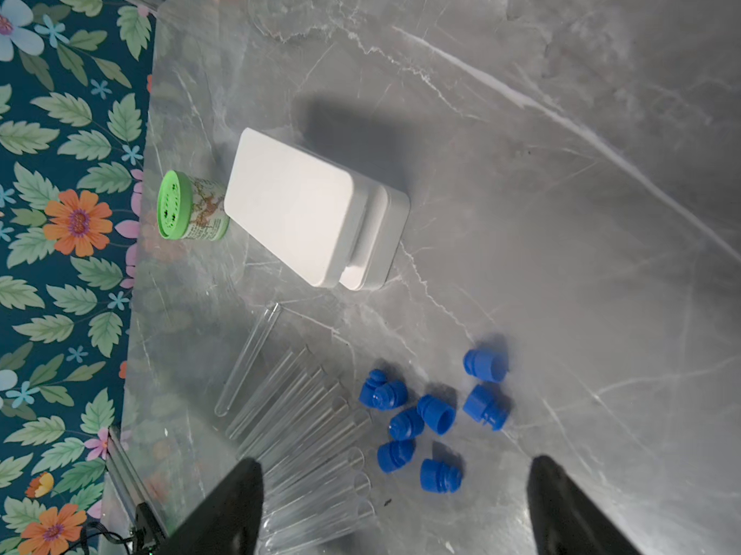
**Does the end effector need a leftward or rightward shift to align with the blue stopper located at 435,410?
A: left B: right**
B

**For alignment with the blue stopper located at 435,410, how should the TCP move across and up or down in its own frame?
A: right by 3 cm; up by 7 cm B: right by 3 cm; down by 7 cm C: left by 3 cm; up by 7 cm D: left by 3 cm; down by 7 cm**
B

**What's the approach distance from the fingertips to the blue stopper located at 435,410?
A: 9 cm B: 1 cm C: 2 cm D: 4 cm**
A

